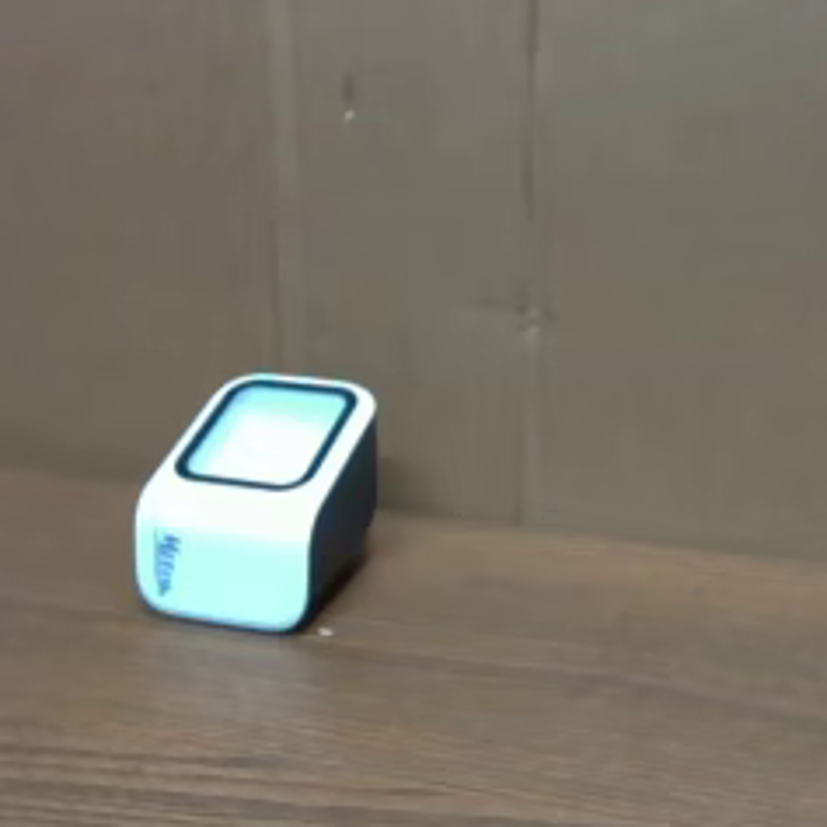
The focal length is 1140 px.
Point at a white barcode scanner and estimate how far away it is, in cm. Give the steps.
Position in the image: (259, 497)
Endpoints: (146, 490), (371, 512)
Span in the image = √((371 - 146)² + (512 - 490)²) = 226 px
Actual span ≈ 10.9 cm
Distance = focal length · actual span / span in the image = 1140 · 10.9 / 226 = 55.0 cm
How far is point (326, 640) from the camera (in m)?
0.529
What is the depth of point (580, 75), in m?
0.555
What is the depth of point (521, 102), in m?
0.567
